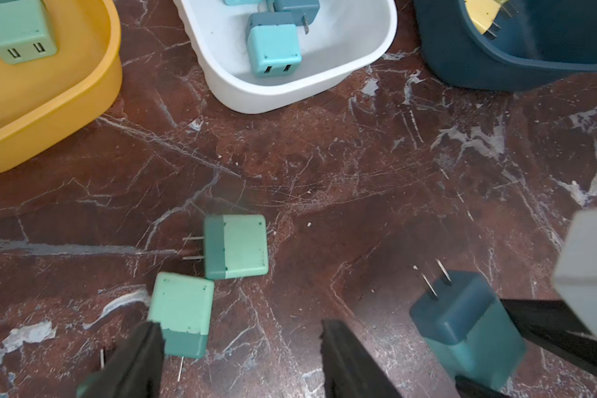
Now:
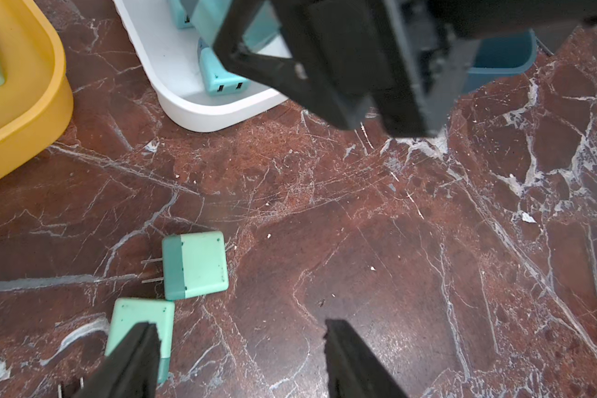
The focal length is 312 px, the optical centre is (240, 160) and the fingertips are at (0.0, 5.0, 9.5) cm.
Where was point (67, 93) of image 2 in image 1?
[118, 66]
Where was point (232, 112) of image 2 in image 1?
[278, 94]
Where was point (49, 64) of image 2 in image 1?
[102, 35]
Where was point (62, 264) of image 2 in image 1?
[106, 234]
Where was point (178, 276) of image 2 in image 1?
[219, 256]
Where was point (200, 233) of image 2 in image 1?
[242, 216]
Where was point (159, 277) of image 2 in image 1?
[198, 255]
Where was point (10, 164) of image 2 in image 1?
[62, 132]
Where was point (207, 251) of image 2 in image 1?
[248, 234]
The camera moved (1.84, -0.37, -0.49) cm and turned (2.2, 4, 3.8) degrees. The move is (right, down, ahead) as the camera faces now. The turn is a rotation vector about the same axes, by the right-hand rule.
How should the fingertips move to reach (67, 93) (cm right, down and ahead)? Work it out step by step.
In image 1: (118, 66)
Lens distortion: small
Corrected for the turn = (118, 66) rotated by (-2.2, -4, -3.8) degrees = (88, 85)
Parallax in x = 88 - 67 = 21 px
Pixels from centre = 88 - 240 = -152 px
Depth = (focal length * move right - pixels from centre * move ahead) / parallax = (312 * 1.84 - (-152) * (-0.49)) / 21 = (574.08 - 74.48) / 21 = 499.6 / 21 = 23.8 cm
Right of the camera ≈ -13.3 cm
Down from the camera ≈ -4.8 cm
From the fingertips = (right, down, depth) - fingertips = (-13.3, -4.8, 23.8) - (0.0, 5.0, 9.5) = (-13.3, -9.8, 14.3) cm
Between the fingers? no
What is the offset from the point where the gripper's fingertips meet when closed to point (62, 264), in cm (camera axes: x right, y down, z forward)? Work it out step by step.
In image 1: (106, 234)
Lens distortion: small
Corrected for the turn = (106, 234) rotated by (-2.2, -4, -3.8) degrees = (84, 259)
Parallax in x = 84 - 62 = 22 px
Pixels from centre = 84 - 240 = -156 px
Depth = (focal length * move right - pixels from centre * move ahead) / parallax = (312 * 1.84 - (-156) * (-0.49)) / 22 = (574.08 - 76.44) / 22 = 497.64 / 22 = 22.6 cm
Right of the camera ≈ -13.0 cm
Down from the camera ≈ 7.1 cm
From the fingertips = (right, down, depth) - fingertips = (-13.0, 7.1, 22.6) - (0.0, 5.0, 9.5) = (-13.0, 2.1, 13.1) cm
Between the fingers? no
